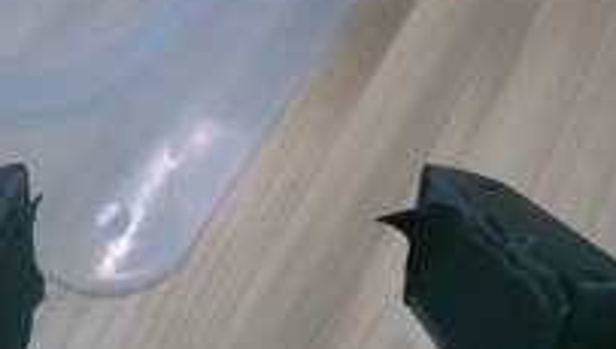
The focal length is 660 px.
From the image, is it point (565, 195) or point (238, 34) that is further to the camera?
point (238, 34)

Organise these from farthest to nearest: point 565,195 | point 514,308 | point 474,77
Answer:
1. point 474,77
2. point 565,195
3. point 514,308

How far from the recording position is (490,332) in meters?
0.089

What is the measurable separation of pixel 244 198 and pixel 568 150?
0.110m

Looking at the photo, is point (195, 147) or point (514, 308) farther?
point (195, 147)

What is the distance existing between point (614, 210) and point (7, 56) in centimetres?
22.5

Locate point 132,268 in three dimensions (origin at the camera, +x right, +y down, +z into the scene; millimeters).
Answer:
(-56, 30, 203)

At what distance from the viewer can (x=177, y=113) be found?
0.792ft

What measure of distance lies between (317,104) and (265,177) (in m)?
0.037

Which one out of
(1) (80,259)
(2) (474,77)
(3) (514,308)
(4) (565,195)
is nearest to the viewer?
(3) (514,308)

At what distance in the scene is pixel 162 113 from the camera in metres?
0.241

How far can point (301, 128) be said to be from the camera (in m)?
0.241

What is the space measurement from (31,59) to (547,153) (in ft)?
0.634

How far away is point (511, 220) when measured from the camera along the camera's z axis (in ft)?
0.299

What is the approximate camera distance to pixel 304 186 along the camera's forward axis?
227mm

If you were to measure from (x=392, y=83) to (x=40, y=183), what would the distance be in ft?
0.436

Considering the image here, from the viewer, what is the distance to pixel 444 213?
100 millimetres

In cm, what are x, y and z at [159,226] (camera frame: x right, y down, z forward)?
(-4.9, 1.7, 21.3)

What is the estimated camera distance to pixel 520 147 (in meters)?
0.241

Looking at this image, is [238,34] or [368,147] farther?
[238,34]

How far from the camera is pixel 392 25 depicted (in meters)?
0.273

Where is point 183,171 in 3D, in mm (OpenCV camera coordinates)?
(-44, -1, 227)

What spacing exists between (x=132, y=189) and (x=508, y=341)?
161mm
